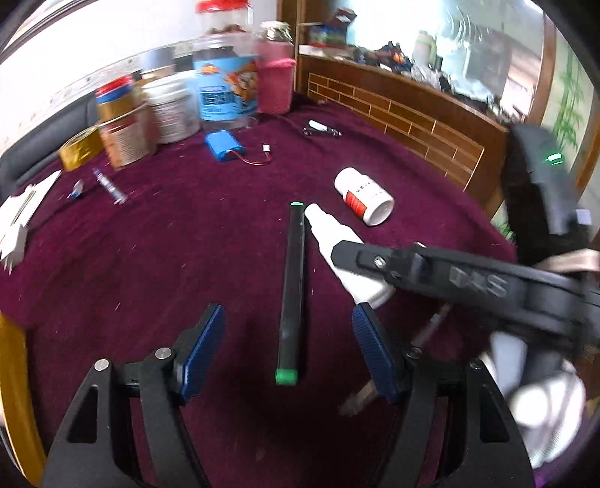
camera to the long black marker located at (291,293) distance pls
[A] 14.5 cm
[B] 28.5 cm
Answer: A
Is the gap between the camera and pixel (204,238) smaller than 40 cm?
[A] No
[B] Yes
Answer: B
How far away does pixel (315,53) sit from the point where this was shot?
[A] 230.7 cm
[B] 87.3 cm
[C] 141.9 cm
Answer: B
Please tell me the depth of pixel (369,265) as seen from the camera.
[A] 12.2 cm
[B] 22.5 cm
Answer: A
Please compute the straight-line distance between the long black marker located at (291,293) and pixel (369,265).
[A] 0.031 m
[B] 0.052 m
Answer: B
